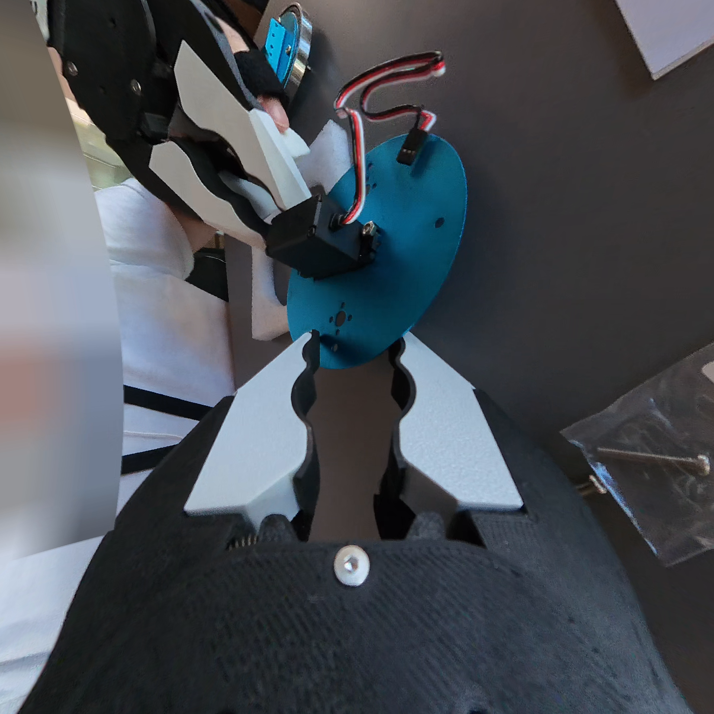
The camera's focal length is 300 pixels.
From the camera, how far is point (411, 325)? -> 11.6cm
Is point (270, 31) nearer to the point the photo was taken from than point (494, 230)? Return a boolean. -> false
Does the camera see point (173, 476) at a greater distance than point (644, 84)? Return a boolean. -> false
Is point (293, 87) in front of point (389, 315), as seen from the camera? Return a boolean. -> false
